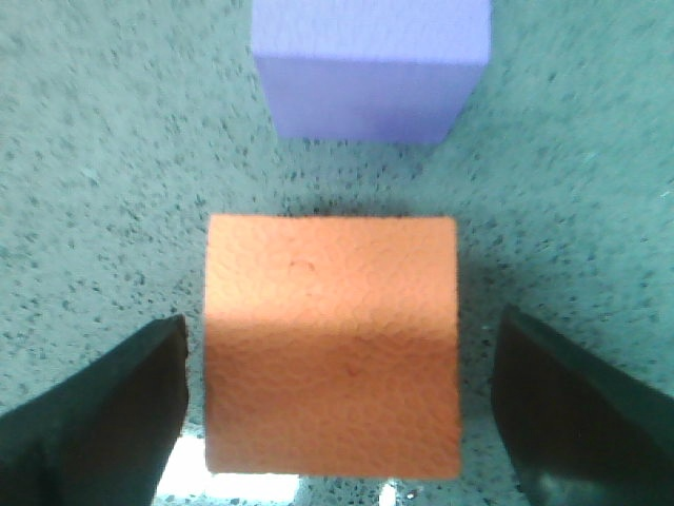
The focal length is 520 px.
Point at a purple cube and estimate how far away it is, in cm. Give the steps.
Position in the image: (387, 71)
Edge pixels: (259, 71), (481, 71)
Apparent size = 481 - 259 = 222 px
Physical size: about 6.0 cm
Depth = focal length * physical size / apparent size = 520 * 6.0 / 222 = 14.1 cm
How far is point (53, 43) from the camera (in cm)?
19.9
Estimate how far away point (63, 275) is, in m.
0.185
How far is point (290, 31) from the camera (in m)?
0.134
